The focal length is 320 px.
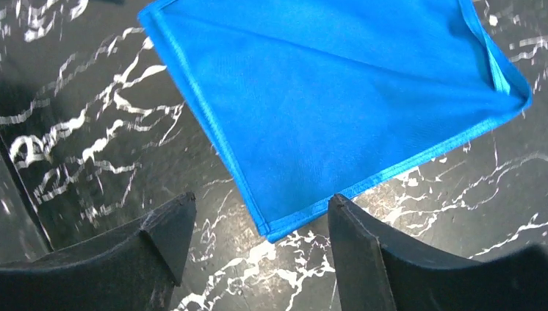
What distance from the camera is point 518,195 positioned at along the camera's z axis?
0.250m

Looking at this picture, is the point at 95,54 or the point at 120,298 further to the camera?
the point at 95,54

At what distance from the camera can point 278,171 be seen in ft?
0.888

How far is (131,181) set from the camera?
29.7cm

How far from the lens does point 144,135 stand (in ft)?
0.978

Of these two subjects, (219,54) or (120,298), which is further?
(219,54)

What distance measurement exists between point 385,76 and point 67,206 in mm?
316

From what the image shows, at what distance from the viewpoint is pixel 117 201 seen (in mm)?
297

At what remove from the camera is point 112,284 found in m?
0.072

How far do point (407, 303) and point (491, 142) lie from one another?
25.0cm

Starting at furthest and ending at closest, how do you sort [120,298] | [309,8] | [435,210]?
[309,8] > [435,210] > [120,298]

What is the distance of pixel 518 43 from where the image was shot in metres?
0.258

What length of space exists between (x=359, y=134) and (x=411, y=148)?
42 millimetres

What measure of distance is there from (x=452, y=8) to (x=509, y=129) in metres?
0.108

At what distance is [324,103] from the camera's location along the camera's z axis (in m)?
0.273

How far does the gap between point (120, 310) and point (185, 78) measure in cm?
24.2

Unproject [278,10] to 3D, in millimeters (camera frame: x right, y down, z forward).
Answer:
(4, -129, 285)

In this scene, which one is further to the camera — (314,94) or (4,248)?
(4,248)

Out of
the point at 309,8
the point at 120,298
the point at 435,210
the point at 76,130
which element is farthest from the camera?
the point at 76,130

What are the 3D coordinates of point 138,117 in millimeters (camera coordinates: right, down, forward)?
(-128, -36, 300)

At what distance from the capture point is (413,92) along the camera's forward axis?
260 millimetres

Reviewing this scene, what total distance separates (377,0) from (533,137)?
0.170m

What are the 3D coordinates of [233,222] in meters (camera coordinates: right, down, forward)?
(-0.035, 0.059, 0.280)
